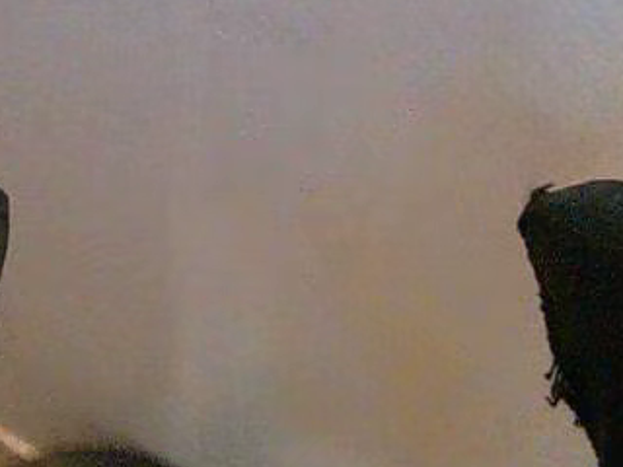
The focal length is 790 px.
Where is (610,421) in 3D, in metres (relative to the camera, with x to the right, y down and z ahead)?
(0.031, 0.019, 0.090)

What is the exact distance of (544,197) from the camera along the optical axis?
106 mm

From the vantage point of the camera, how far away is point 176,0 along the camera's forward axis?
0.219 m

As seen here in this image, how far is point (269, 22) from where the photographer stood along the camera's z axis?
211 millimetres

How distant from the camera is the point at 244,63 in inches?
8.89

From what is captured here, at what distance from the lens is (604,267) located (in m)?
0.092

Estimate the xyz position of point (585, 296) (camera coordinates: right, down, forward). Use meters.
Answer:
(0.030, 0.007, 0.095)

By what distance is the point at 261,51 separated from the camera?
0.220 meters

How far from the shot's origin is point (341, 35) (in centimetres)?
20.5

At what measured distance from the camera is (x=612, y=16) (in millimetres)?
176

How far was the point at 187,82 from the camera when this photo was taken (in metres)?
0.240
